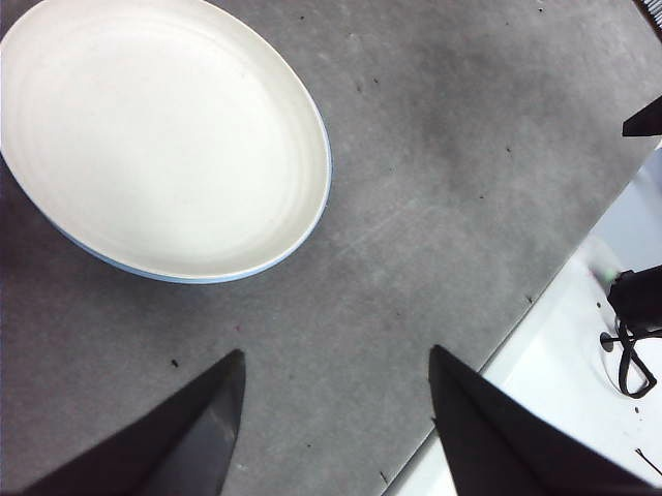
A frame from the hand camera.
**Give the lateral move that would center the gripper on the white plate seen at (156,135). In cm, please.**
12.1 centimetres to the left.

**Along the gripper's forward direction, how far do the fingertips have left to the white plate seen at (156,135), in cm?**
~21.2 centimetres.

